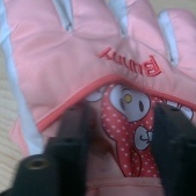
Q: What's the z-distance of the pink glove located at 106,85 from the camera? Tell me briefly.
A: The pink glove located at 106,85 sits about 10.0 cm away.
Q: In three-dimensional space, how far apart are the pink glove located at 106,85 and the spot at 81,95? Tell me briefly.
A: The distance is about 1.0 cm.
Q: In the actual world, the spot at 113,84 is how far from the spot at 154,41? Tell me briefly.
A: Looks like 4.6 cm.
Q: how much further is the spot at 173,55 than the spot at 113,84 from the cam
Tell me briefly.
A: 3.7 cm more distance.
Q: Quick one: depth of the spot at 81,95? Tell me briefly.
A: Around 9.9 cm.
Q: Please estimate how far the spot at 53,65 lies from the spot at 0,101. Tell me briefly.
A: Somewhere around 6.7 cm.
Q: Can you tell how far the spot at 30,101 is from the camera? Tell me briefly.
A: Roughly 9.8 cm.
